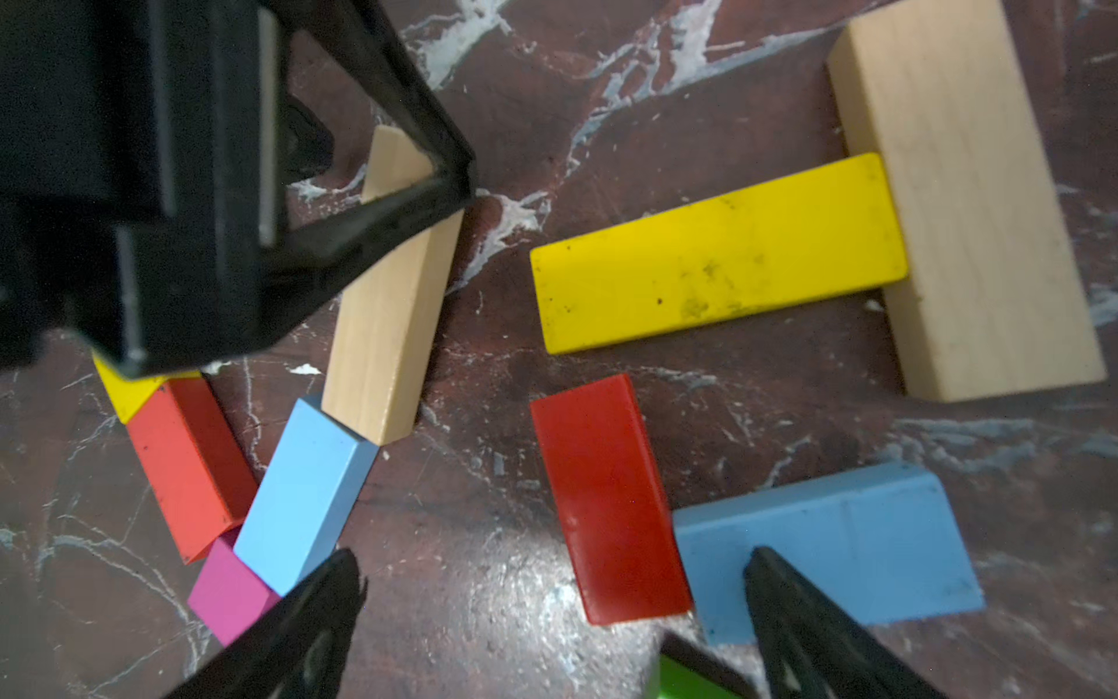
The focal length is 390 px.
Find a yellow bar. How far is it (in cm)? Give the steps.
Location: (789, 241)
Endpoints: (701, 202), (730, 318)
Size in pixels = sqrt((730 - 701)**2 + (318 - 202)**2) = 120 px
Actual size ~ 3.0 cm
Depth = focal length * actual size / size in pixels = 390 * 3.0 / 120 = 9.8 cm
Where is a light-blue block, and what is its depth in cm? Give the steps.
Location: (320, 467)
Endpoints: (267, 585), (338, 423)
Size in pixels = sqrt((338 - 267)**2 + (585 - 423)**2) = 177 px
Actual size ~ 6.1 cm
Depth = focal length * actual size / size in pixels = 390 * 6.1 / 177 = 13.4 cm
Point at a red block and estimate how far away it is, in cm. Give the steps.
Location: (611, 501)
Endpoints: (559, 518), (663, 490)
Size in pixels = sqrt((663 - 559)**2 + (518 - 490)**2) = 108 px
Actual size ~ 3.0 cm
Depth = focal length * actual size / size in pixels = 390 * 3.0 / 108 = 10.8 cm
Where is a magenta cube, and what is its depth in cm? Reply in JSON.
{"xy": [230, 600], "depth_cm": 14.1}
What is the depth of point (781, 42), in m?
0.114
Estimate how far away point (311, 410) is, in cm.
13.5
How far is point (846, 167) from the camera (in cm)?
9.6
